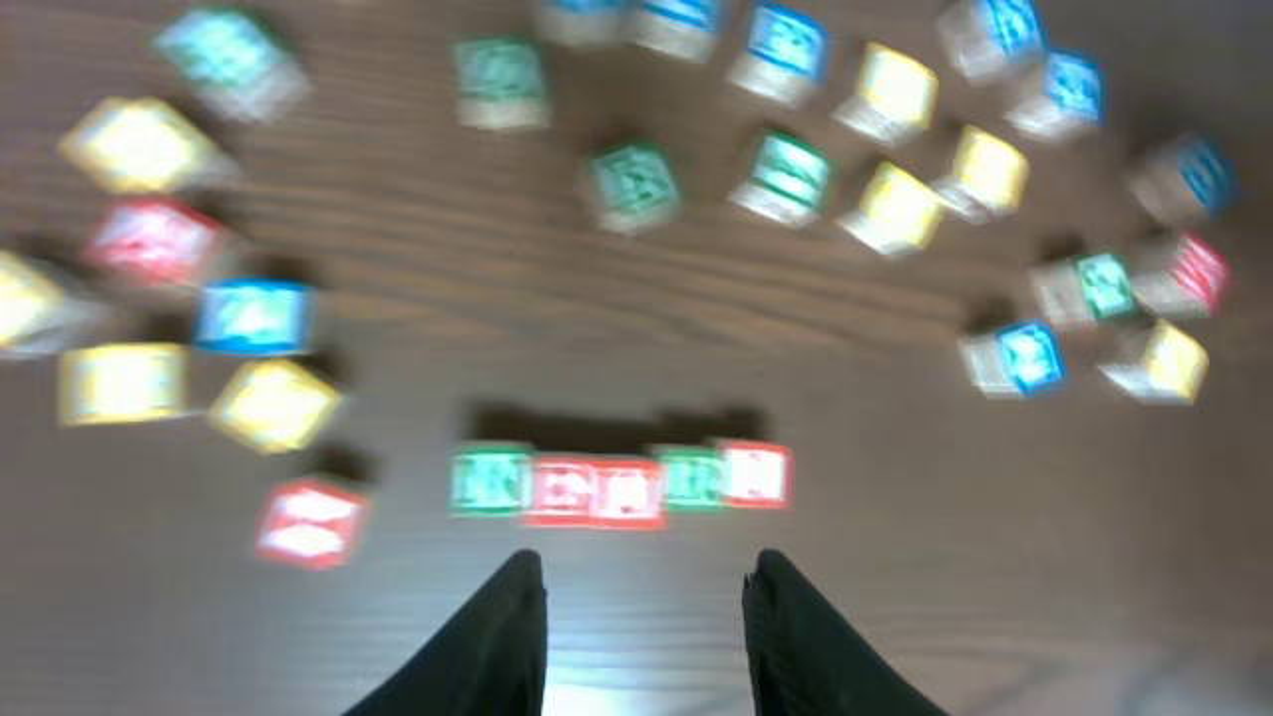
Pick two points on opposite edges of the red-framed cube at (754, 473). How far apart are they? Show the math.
Real size ~ 3.1 cm
Endpoints: (754, 442), (754, 508)
Size in the image = 508 - 442 = 66 px
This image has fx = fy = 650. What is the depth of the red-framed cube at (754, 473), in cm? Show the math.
Depth = focal length * real size / size in the image = 650 * 3.1 / 66 = 30.5 cm
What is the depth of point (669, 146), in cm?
33.8
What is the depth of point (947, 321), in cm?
36.4
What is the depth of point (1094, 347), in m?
0.382
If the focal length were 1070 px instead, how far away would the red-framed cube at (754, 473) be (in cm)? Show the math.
Depth = focal length * real size / size in the image = 1070 * 3.1 / 66 = 50.3 cm
